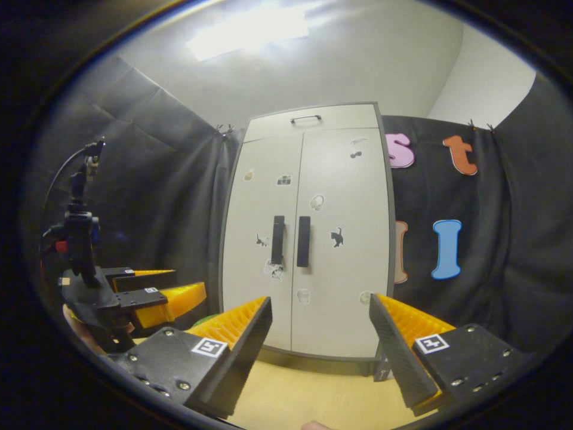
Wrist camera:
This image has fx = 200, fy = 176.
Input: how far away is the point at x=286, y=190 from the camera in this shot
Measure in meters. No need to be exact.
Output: 0.58m, roughly.
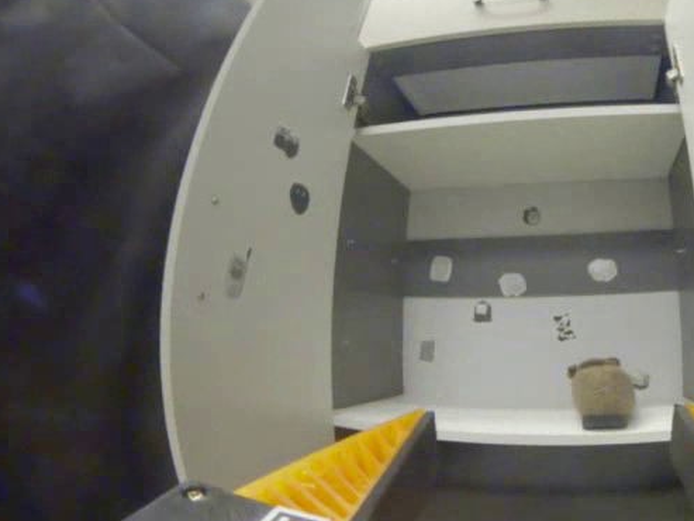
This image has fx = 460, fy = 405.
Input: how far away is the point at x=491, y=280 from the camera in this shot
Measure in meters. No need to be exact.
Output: 0.78m, roughly.
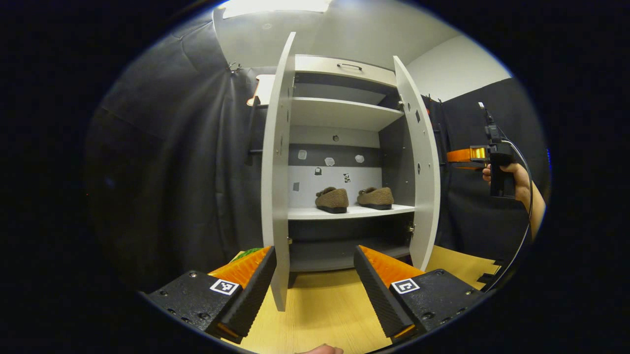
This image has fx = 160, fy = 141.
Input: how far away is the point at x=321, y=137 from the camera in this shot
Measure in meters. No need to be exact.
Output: 0.73m, roughly.
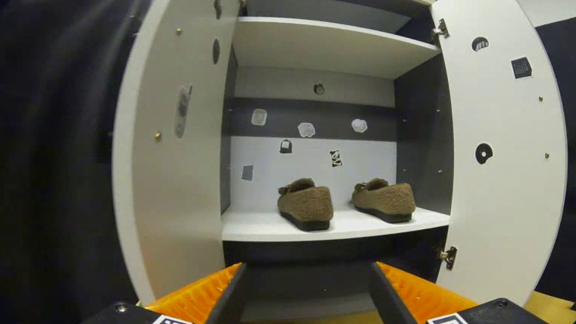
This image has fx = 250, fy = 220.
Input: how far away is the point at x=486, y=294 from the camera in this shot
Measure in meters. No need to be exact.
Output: 0.25m, roughly.
